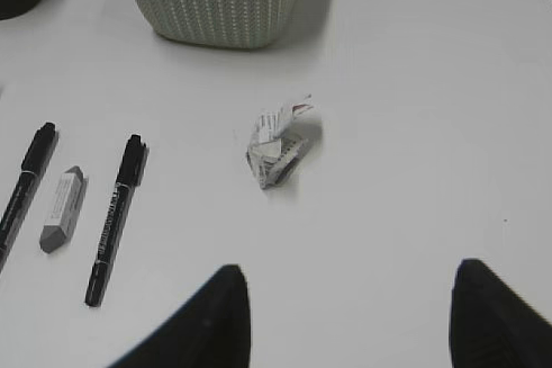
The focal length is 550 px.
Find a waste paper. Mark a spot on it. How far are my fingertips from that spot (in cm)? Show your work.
Where the fingertips would meet: pixel (354, 305), depth ≈ 12.1 cm
Waste paper: pixel (276, 143), depth ≈ 42.6 cm
Ahead = object depth − fingertip depth = 42.6 − 12.1 = 30.5 cm
Right of the fingertips ≈ -6.3 cm
Down from the fingertips ≈ -6.1 cm
Straight-line distance = √(ahead² + right² + down²) = √(30.5² + (-6.3)² + (-6.1)²) = 31.7 cm
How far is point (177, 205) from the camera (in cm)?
39.9
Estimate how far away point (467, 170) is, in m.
0.444
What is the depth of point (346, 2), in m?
0.566
